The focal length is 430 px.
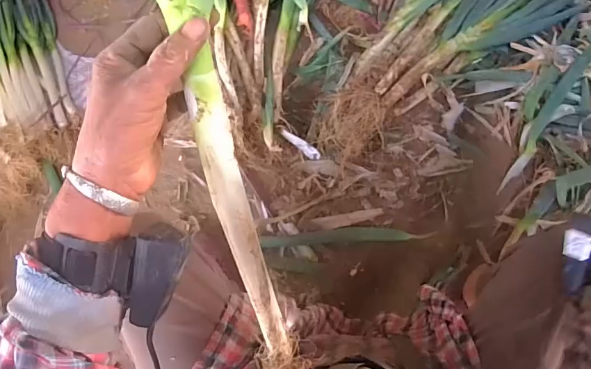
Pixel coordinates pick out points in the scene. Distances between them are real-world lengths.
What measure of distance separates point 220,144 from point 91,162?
9.6 centimetres

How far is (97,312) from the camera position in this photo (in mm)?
240

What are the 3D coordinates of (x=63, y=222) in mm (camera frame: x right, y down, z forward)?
(-142, 23, 235)

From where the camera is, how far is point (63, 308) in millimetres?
226

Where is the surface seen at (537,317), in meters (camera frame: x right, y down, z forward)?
(0.274, 0.143, 0.406)

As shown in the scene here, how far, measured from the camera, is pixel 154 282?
26.3 cm

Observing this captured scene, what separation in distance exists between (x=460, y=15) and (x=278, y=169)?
2.020 feet

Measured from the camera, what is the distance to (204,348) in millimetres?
454

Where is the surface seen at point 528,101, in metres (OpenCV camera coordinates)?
(0.558, -0.198, 0.898)

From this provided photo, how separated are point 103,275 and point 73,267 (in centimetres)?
2.2

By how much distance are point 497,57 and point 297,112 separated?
0.556 m

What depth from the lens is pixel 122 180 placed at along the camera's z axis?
0.248 metres

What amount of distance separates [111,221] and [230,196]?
94 millimetres

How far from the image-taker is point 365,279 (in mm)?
860

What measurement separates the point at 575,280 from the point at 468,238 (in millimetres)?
565

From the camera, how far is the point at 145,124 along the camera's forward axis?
241 mm

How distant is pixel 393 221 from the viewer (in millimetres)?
894

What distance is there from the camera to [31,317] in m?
0.224
